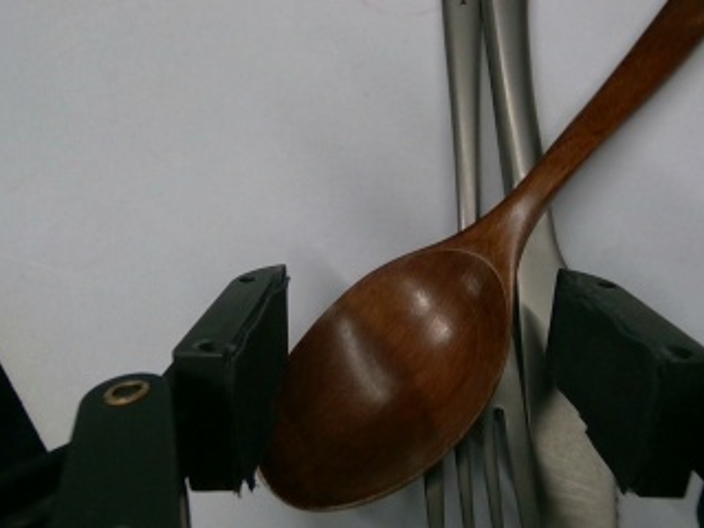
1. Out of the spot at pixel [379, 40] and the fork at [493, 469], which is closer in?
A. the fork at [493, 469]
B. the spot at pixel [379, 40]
A.
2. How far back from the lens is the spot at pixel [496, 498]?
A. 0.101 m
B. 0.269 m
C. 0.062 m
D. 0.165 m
A.
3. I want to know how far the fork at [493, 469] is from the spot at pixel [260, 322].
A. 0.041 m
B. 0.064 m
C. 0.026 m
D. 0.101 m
B.
